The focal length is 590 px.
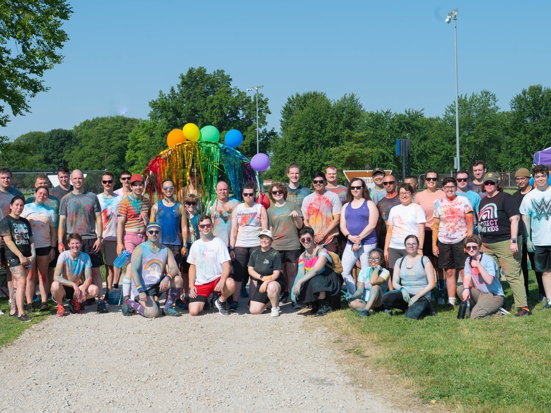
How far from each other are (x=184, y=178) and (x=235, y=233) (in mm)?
1699

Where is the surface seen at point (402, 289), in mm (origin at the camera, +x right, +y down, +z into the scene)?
(1550, 1006, 7157)

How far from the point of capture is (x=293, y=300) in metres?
7.66

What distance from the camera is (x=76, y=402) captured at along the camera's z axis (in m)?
4.55

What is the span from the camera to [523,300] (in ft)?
23.5

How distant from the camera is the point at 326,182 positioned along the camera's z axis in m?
8.23

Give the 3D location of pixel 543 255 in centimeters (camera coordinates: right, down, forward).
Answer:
(336, 61, 738)

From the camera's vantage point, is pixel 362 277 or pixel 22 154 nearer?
pixel 362 277

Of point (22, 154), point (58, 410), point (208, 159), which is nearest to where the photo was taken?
point (58, 410)

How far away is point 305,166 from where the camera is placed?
55844 mm

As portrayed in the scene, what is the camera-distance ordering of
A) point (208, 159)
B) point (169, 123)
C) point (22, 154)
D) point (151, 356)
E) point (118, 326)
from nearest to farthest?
point (151, 356)
point (118, 326)
point (208, 159)
point (22, 154)
point (169, 123)

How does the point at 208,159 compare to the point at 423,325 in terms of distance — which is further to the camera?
the point at 208,159

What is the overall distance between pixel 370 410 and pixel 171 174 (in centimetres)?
583

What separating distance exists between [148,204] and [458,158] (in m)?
25.8

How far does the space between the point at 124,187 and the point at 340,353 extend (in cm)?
435

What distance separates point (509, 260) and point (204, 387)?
429cm

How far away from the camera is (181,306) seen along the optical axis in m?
8.02

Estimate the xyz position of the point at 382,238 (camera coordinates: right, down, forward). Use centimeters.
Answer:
(147, 44, 809)

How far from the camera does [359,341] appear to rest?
6083mm

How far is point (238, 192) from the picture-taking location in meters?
9.64

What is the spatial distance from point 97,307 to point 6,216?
1689mm

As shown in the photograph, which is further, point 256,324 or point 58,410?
point 256,324

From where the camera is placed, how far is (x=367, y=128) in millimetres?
61507
